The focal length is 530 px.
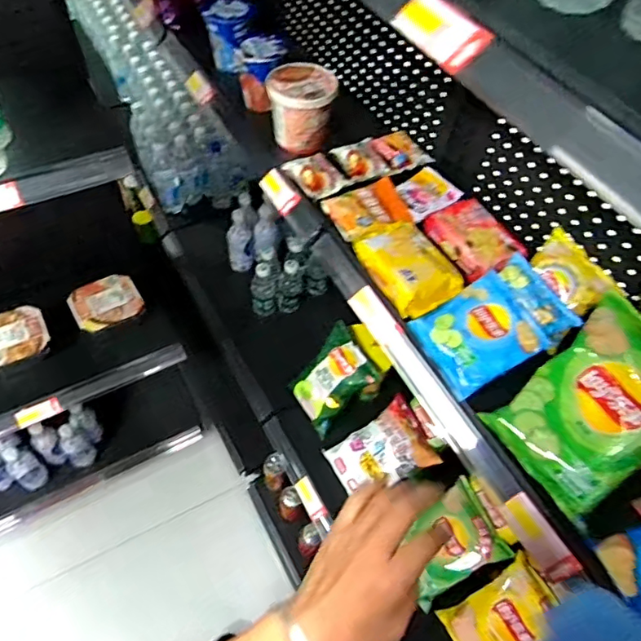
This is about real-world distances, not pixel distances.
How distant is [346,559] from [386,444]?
2.381 feet

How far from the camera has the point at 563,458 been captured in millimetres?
582

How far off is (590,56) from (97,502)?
1.569 m

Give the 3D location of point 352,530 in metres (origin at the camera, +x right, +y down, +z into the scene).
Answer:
(0.026, 0.167, 0.420)

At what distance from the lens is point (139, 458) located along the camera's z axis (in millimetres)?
1595

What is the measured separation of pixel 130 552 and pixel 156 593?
0.133 m

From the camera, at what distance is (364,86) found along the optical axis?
103.3cm

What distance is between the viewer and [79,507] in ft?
4.920

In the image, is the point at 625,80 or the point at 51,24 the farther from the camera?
the point at 51,24

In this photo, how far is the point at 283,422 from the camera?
1.258m

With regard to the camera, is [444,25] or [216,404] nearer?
[444,25]

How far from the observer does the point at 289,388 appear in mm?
1316

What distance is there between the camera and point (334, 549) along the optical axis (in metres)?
0.415

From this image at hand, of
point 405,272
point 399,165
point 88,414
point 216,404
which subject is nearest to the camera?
point 405,272

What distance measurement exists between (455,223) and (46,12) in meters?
0.851

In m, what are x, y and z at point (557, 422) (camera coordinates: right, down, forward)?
(0.267, 0.116, 0.595)

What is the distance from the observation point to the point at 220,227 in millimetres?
1652

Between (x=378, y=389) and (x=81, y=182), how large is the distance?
822mm

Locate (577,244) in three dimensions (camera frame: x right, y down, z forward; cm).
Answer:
(35.9, -10.6, 73.5)

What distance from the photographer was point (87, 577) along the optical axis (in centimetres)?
142.1

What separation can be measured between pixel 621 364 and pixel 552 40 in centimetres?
33.8

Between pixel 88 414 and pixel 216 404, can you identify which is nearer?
pixel 88 414

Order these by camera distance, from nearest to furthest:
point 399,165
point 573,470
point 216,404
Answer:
1. point 573,470
2. point 399,165
3. point 216,404
